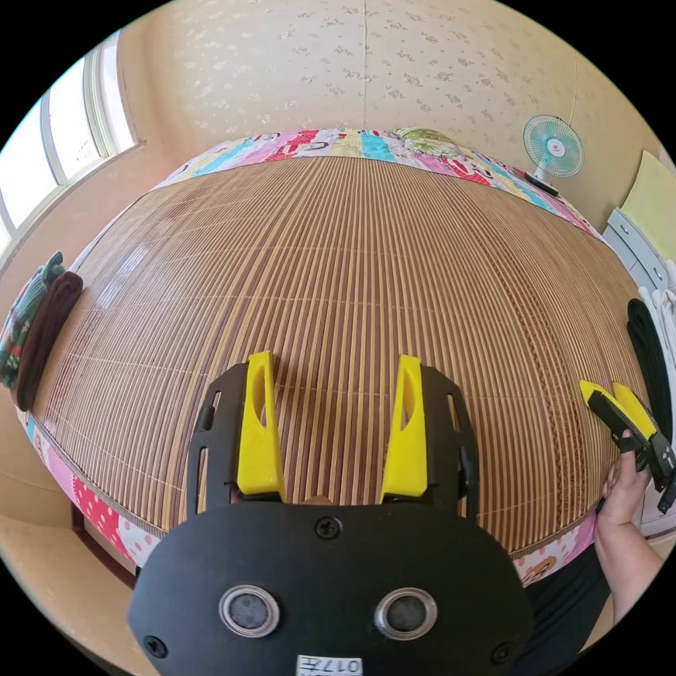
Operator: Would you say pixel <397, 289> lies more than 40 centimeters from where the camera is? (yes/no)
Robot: No
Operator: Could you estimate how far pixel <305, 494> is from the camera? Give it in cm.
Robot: 10.9 centimeters
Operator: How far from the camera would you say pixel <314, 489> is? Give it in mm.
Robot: 111 millimeters
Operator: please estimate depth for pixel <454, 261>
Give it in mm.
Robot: 240 millimeters
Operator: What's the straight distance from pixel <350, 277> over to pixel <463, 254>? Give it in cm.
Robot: 16.6 centimeters
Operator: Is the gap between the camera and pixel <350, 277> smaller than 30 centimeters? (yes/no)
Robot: Yes
